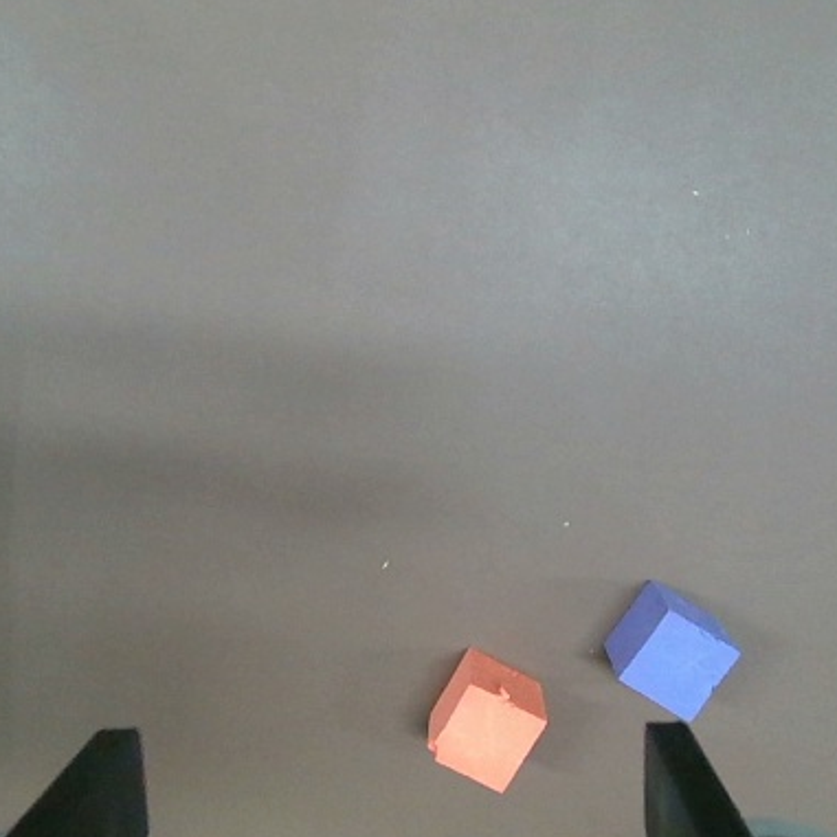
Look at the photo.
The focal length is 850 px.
How far in front of the tool tip does the orange block seen at 486,719 sit along the tool axis, ignoring sideways offset?
[A] 18cm
[B] 38cm
B
Estimate how far the orange block seen at 486,719 sits to the left or right of the gripper tips.
[A] right 4cm
[B] left 4cm
A
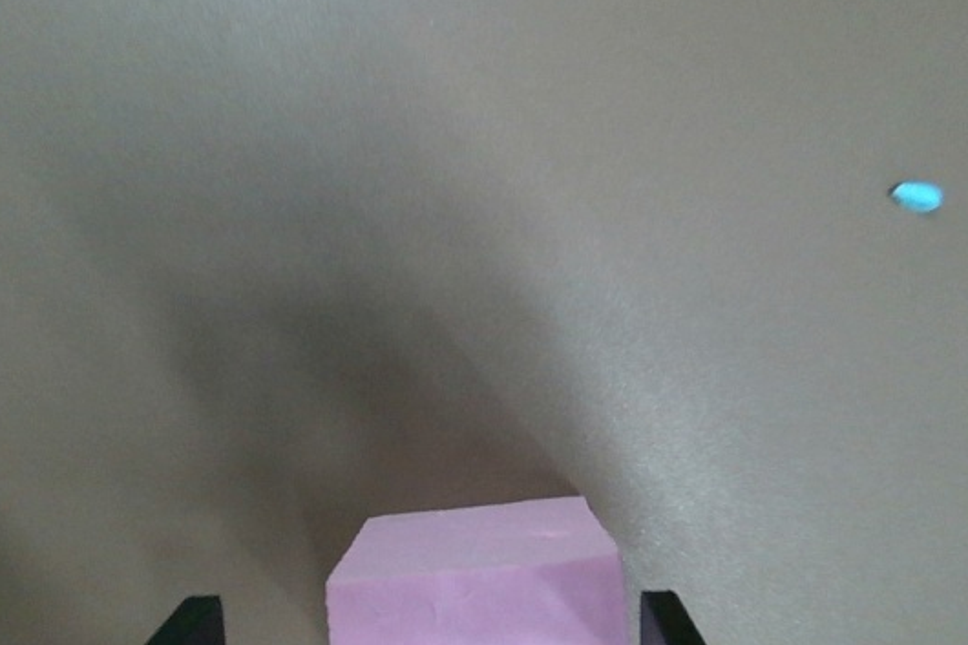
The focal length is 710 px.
Estimate how far the pink block seen at 481,636 sits to the left or right of the gripper tips. Round it.
right 1cm
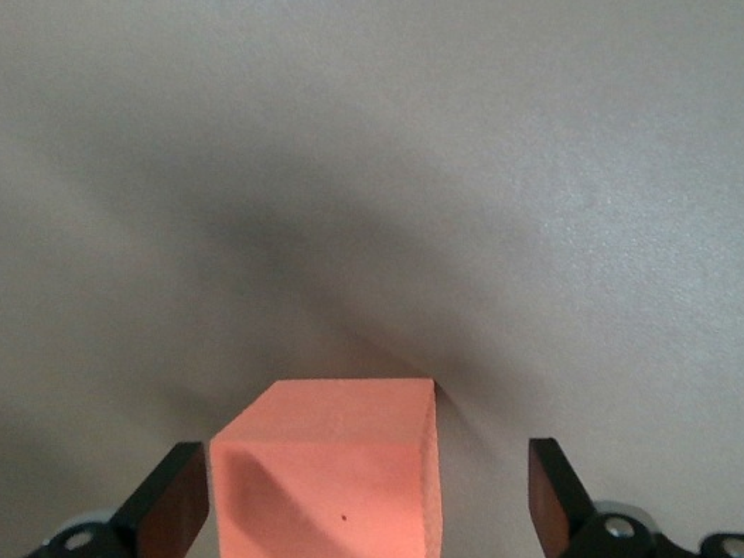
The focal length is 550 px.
Estimate how far the orange block seen at 330,479 sits to the left or right of the gripper tips. Round it.
left 1cm
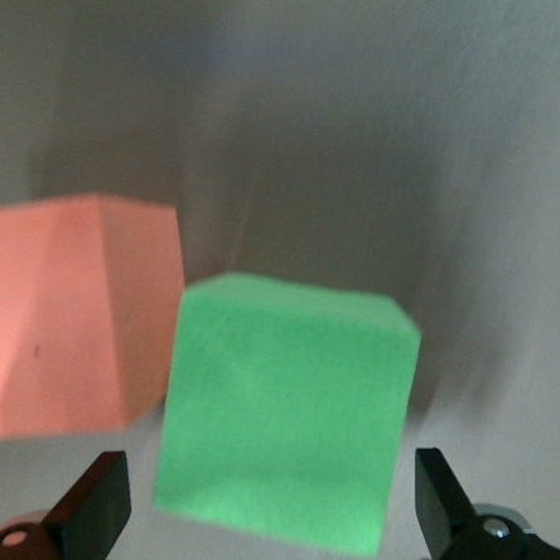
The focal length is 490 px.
Estimate how far the orange block seen at 38,337 sits to the left or right of the gripper tips.
[A] right 6cm
[B] left 6cm
B
